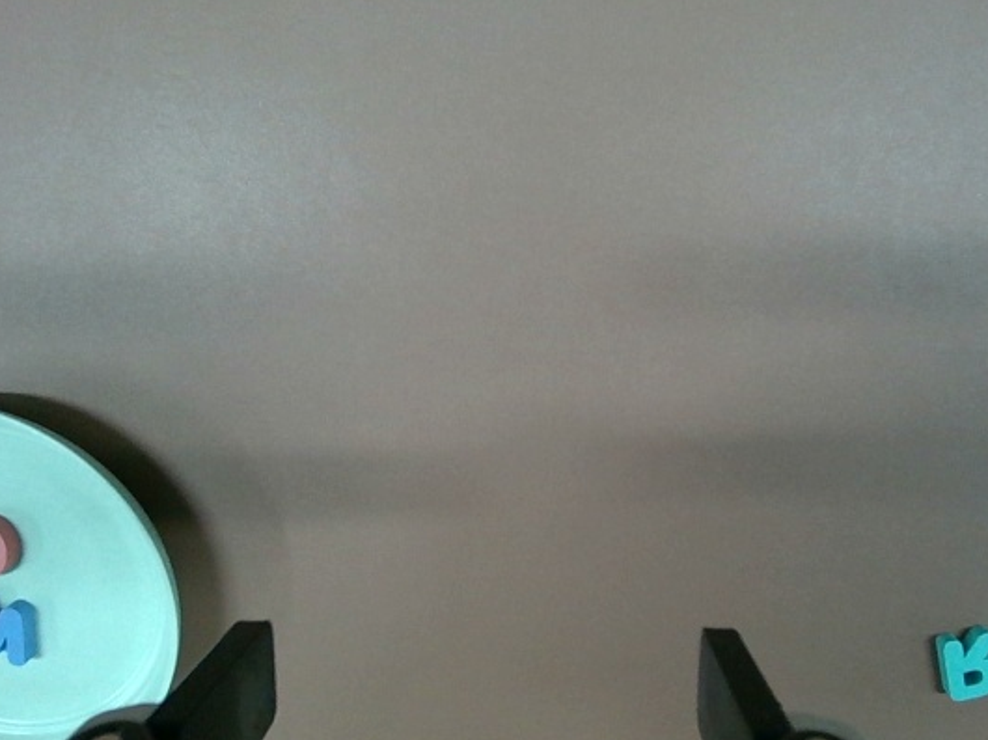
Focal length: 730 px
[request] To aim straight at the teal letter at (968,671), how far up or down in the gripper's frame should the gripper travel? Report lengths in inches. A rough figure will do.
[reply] 4 inches down
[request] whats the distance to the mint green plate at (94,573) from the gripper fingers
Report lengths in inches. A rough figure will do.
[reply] about 11 inches
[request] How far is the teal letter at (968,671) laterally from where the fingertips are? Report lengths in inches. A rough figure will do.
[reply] 9 inches right
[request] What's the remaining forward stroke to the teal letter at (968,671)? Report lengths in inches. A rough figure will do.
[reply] about 7 inches
